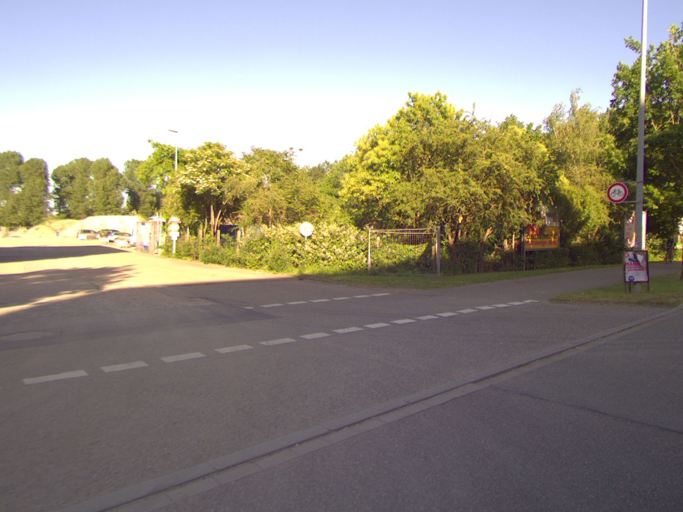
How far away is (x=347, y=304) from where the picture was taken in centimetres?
1062

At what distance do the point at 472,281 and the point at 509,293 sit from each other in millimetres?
2832

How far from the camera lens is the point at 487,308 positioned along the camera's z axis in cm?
1014

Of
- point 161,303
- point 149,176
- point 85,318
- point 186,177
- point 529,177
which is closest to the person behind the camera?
point 85,318

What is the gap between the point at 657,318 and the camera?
9.38m

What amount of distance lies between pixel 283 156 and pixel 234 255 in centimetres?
1078

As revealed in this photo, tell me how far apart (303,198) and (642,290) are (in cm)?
2158

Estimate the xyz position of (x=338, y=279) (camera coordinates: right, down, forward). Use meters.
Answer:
(-0.09, 0.76, 16.25)

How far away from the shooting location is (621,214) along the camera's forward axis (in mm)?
30127

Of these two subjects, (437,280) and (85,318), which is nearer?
(85,318)

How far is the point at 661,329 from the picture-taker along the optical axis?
8139mm

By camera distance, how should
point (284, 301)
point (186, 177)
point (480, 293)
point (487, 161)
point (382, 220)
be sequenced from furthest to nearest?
point (382, 220) → point (186, 177) → point (487, 161) → point (480, 293) → point (284, 301)

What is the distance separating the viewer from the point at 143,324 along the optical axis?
7963 millimetres

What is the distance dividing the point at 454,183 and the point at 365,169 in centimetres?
507

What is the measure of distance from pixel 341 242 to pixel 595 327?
46.0 feet

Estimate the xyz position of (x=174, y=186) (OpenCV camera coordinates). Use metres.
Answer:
(-9.48, -3.82, 26.96)

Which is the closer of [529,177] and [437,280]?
[437,280]

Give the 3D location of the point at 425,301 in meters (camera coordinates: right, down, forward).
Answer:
(1.95, 1.03, 11.05)

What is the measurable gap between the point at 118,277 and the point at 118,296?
5.41m

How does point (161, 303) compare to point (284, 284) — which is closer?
point (161, 303)

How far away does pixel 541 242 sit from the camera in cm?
2685

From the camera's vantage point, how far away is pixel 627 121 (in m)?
18.8

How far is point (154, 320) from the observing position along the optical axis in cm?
823
